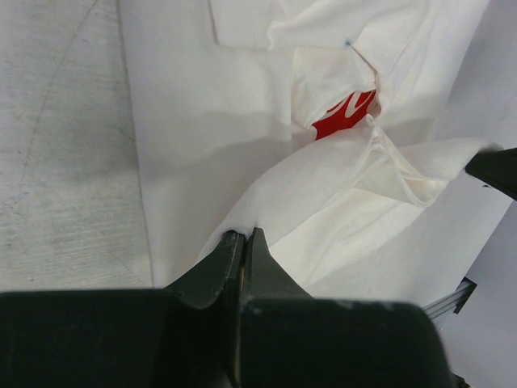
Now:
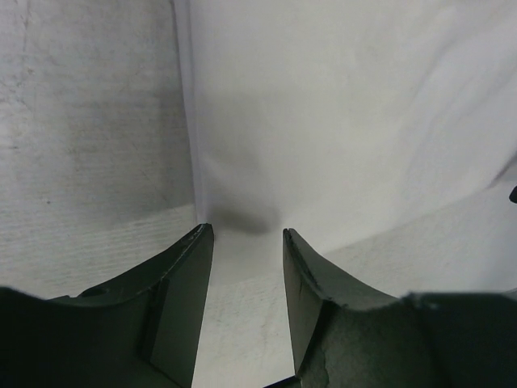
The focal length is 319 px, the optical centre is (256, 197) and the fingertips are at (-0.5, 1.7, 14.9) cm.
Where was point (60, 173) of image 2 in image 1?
[42, 258]
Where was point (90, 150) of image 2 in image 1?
[67, 240]
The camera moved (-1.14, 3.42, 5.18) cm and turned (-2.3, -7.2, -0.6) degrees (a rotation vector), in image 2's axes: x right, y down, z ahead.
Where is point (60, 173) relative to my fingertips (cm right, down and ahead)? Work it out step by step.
Same point in image 1: (42, 258)
Lens distortion: small
With the camera's turn undone = (42, 258) rotated by (2.3, 7.2, 0.6) degrees = (96, 239)
Shift in y = 239 - 173 = 66 px
Pixels from centre = 239 - 197 = 42 px
Depth = (focal length × move down - pixels from centre × move ahead) / shift = (319 × 3.42 - 42 × 5.18) / 66 = (1090.98 - 217.56) / 66 = 873.42 / 66 = 13.2 cm
Right of the camera = (x - centre x) × depth / focal length = (60 - 256) × 13.2 / 319 = -8.1 cm
Down from the camera = (y - centre y) × depth / focal length = (173 - 197) × 13.2 / 319 = -1.0 cm
From the fingertips = (right, down, depth) - fingertips = (-8.1, -1.0, 13.2) - (-0.5, 1.7, 14.9) = (-7.6, -2.7, -1.7) cm
Between the fingers? no
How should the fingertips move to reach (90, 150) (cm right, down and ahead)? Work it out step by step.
Same point in image 1: (67, 240)
Lens distortion: small
With the camera's turn undone = (67, 240) rotated by (2.3, 7.2, 0.6) degrees = (118, 223)
Shift in y = 223 - 150 = 73 px
Pixels from centre = 223 - 197 = 26 px
Depth = (focal length × move down - pixels from centre × move ahead) / shift = (319 × 3.42 - 26 × 5.18) / 73 = (1090.98 - 134.68) / 73 = 956.3 / 73 = 13.1 cm
Right of the camera = (x - centre x) × depth / focal length = (90 - 256) × 13.1 / 319 = -6.8 cm
Down from the camera = (y - centre y) × depth / focal length = (150 - 197) × 13.1 / 319 = -1.9 cm
From the fingertips = (right, down, depth) - fingertips = (-6.8, -1.9, 13.1) - (-0.5, 1.7, 14.9) = (-6.3, -3.6, -1.8) cm
Between the fingers? no
